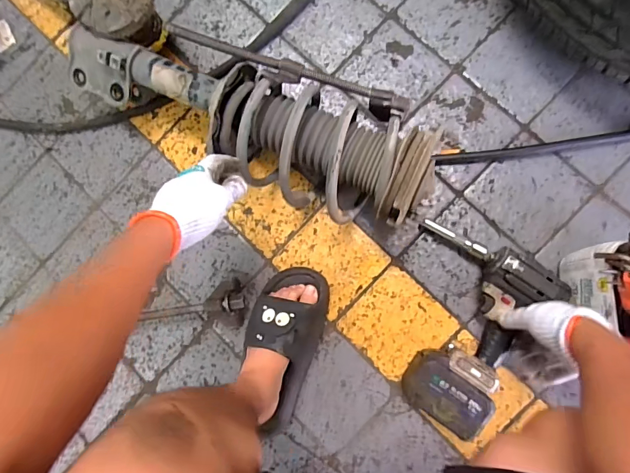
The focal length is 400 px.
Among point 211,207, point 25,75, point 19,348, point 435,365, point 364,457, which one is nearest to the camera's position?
point 19,348

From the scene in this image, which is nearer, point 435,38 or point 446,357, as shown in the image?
point 446,357

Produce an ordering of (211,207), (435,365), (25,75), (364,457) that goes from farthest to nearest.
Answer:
(25,75) > (364,457) > (435,365) > (211,207)

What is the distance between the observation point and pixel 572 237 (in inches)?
25.62

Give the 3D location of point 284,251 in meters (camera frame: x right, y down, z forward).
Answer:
(-0.053, 0.026, 0.696)

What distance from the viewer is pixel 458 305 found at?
65.5 cm

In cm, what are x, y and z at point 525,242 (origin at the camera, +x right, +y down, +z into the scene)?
(34.1, 1.0, 64.9)

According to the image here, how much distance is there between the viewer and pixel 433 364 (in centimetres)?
58.5

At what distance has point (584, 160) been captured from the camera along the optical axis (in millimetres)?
656

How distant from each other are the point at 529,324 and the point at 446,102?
39.0 centimetres

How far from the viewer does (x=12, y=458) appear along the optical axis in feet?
0.753

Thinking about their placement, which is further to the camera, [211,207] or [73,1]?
[73,1]

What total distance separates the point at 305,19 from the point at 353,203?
352mm

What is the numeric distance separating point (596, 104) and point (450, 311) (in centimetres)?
42.1

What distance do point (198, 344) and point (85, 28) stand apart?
0.544 m

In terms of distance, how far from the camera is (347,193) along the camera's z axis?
0.672 meters

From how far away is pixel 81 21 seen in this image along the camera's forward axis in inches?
24.36

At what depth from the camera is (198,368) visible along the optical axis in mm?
700

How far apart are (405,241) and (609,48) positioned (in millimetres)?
398

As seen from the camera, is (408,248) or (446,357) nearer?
(446,357)

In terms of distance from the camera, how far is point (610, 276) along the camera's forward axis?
501mm

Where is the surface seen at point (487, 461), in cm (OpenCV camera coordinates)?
(18.0, 23.5, 41.7)

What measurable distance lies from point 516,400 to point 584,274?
0.737 ft
